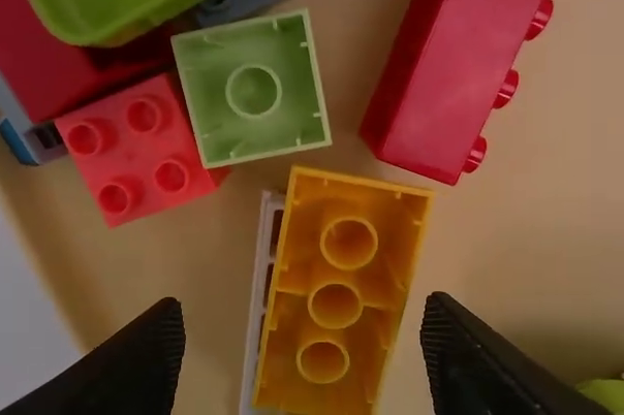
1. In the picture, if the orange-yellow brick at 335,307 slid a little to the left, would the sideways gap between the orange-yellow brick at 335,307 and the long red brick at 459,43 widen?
Yes.
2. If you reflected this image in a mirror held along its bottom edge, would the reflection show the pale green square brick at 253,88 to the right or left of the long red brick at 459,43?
Left.
